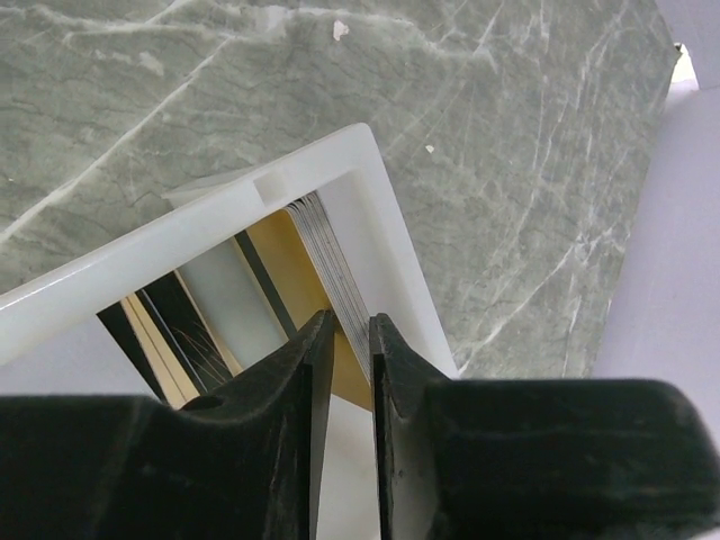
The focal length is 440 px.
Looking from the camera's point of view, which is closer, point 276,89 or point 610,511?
point 610,511

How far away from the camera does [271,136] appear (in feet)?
0.61

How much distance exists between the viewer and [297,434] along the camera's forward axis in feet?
0.27

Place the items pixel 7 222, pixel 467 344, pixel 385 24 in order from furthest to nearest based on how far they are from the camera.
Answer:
pixel 467 344, pixel 385 24, pixel 7 222

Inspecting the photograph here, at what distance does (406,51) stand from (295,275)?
145 millimetres

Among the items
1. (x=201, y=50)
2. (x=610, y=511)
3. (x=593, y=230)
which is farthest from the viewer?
(x=593, y=230)

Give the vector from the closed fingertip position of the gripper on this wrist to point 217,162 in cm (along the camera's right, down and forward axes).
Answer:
(-5.6, -5.8, 2.5)

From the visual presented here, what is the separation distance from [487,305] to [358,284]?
0.581 ft

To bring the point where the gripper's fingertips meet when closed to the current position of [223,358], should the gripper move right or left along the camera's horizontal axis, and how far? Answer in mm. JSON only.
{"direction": "left", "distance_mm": 55}

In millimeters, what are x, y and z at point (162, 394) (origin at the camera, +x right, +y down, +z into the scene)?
(-76, 47, 162)

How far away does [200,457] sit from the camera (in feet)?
0.15

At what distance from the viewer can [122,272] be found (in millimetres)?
88

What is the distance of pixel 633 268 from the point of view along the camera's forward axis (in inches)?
16.85

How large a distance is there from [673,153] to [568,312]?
26.5cm

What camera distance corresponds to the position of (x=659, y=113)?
42.9cm

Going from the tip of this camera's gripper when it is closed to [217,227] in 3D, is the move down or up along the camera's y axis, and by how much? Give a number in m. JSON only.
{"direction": "up", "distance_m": 0.026}

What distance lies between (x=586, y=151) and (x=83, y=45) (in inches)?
13.31

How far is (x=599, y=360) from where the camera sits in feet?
1.32

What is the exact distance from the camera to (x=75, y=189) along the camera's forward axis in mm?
146

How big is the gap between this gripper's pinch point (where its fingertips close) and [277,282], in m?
0.04

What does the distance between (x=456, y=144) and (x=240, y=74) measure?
5.12 inches

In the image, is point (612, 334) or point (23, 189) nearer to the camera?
point (23, 189)

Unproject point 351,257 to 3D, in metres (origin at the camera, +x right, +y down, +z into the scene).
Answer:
(-0.005, -0.003, 0.128)

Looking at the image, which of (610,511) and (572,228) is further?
(572,228)

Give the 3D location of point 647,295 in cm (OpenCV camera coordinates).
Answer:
(27.9, 2.8, 43.8)

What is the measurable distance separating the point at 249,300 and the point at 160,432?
14.7 centimetres

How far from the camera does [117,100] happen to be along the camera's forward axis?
0.496 feet
